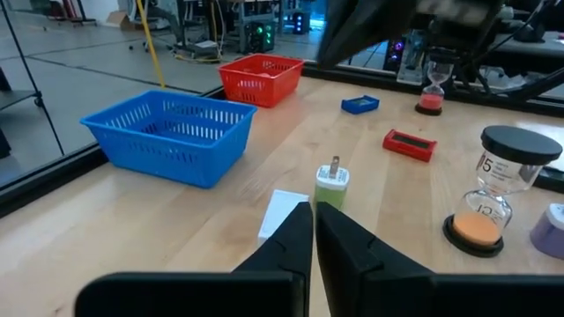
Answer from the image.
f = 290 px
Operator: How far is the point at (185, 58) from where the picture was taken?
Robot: 142.3 inches
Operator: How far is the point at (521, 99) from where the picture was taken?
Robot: 21.1 inches
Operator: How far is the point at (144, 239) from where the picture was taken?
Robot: 9.2 inches
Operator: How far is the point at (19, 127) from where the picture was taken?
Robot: 81.0 inches
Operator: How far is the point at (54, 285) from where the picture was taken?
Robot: 7.6 inches
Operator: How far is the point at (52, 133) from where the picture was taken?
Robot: 78.9 inches
